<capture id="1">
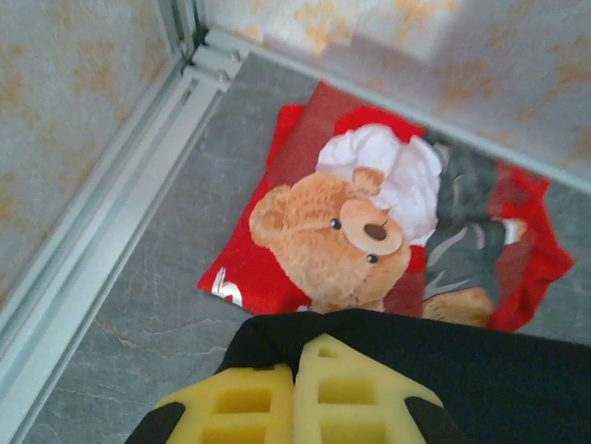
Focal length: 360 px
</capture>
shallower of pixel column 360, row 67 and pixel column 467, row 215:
pixel column 467, row 215
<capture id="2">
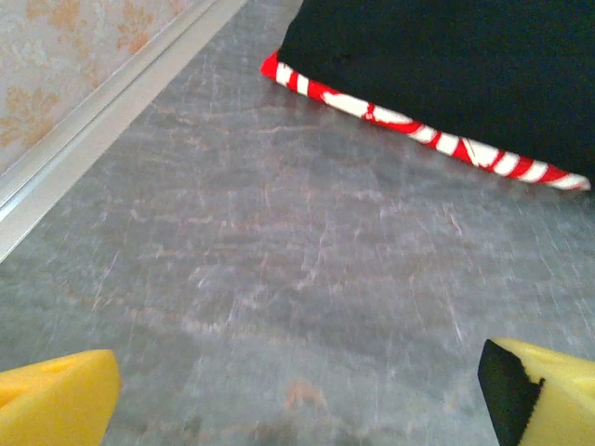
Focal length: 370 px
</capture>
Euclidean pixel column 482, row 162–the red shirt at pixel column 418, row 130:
1.9 inches
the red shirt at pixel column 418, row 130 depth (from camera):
10.0 inches
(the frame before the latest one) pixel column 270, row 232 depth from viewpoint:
10.7 inches
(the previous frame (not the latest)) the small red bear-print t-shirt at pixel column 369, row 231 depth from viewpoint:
11.0 inches
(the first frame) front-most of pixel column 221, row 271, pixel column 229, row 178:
pixel column 221, row 271
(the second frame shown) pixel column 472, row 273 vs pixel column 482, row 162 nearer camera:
pixel column 472, row 273
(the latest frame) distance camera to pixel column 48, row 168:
9.2 inches
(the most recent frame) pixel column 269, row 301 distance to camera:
7.5 inches
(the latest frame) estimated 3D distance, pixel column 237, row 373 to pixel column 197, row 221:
3.5 inches
